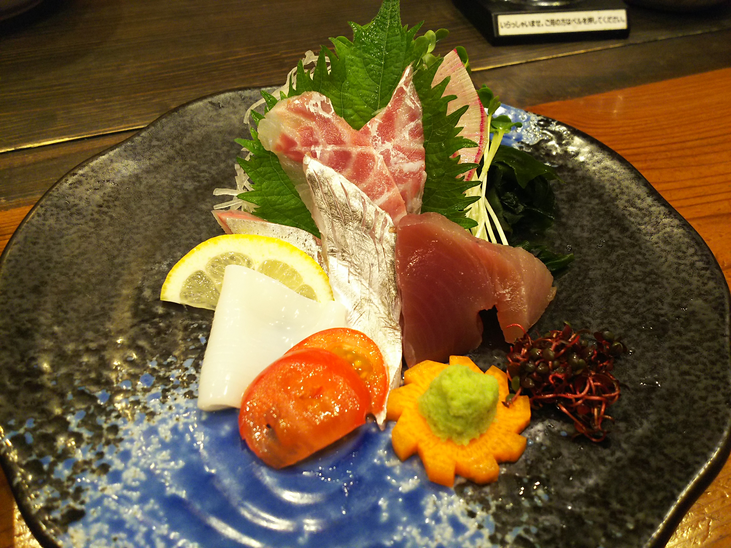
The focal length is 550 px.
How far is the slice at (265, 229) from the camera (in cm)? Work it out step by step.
Endpoints: (212, 211), (321, 253)
True size ≈ 3.9 cm
Size in pixels = sqrt((321 - 212)^2 + (253 - 211)^2) = 117 px
Depth = focal length * true size / size in pixels = 550 * 3.9 / 117 = 18.3 cm
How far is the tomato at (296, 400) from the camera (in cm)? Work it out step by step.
Endpoints: (241, 436), (353, 368)
True size ≈ 3.4 cm
Size in pixels = sqrt((353 - 241)^2 + (436 - 368)^2) = 131 px
Depth = focal length * true size / size in pixels = 550 * 3.4 / 131 = 14.3 cm
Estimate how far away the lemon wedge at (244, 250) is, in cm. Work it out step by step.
Endpoints: (161, 289), (328, 277)
True size ≈ 5.2 cm
Size in pixels = sqrt((328 - 161)^2 + (289 - 277)^2) = 167 px
Depth = focal length * true size / size in pixels = 550 * 5.2 / 167 = 17.1 cm
